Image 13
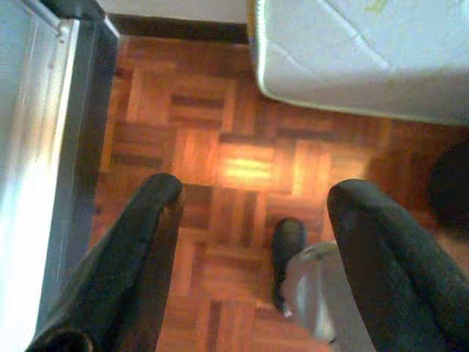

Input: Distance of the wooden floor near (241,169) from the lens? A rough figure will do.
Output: Approx. 65 centimetres
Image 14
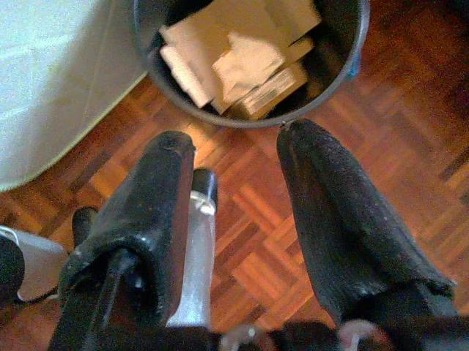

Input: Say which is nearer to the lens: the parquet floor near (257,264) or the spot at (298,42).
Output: The spot at (298,42)
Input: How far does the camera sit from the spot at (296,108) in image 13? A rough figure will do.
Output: Approx. 65 centimetres
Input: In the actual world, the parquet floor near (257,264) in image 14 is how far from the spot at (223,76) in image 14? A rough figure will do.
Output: Approx. 40 centimetres
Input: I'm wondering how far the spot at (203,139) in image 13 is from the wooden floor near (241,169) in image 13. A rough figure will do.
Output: Approx. 11 centimetres
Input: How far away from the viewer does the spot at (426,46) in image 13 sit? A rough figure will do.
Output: Approx. 37 centimetres
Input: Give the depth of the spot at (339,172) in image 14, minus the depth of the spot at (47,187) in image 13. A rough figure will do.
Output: -52 centimetres
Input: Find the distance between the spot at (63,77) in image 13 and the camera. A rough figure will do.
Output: Approx. 60 centimetres
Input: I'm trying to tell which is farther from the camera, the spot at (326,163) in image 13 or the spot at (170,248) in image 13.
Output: The spot at (326,163) in image 13
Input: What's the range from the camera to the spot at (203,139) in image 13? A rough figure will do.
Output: Approx. 66 centimetres
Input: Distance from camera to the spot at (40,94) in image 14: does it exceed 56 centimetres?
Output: No
